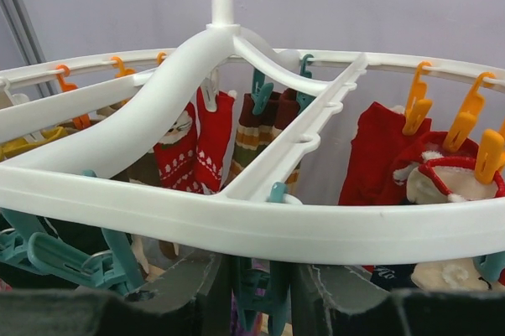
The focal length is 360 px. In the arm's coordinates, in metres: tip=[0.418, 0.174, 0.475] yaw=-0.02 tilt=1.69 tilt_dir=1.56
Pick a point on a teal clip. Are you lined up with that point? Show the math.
Teal clip: pixel (261, 288)
Where the gripper would land if lowered vertically: (261, 226)
Gap right in the picture ≈ 0.000 m
Gap up in the picture ≈ -0.033 m
Picture right, in the arm's axes = (cos(yaw), sin(yaw)) = (cos(-0.02), sin(-0.02)) = (1.000, -0.020)
Picture up, in the arm's axes = (-sin(yaw), cos(yaw)) = (0.020, 1.000)
Move = gap right * picture right + gap up * picture up = 0.000 * (1.000, -0.020) + (-0.033) * (0.020, 1.000) = (-0.001, -0.033) m
Target = tip + move = (0.418, 0.174) + (-0.001, -0.033) = (0.417, 0.141) m
Distance to move = sqrt((-0.001)^2 + (-0.033)^2) = 0.033 m
Lined up (within 0.02 m)? 0.033 >= 0.02, so no
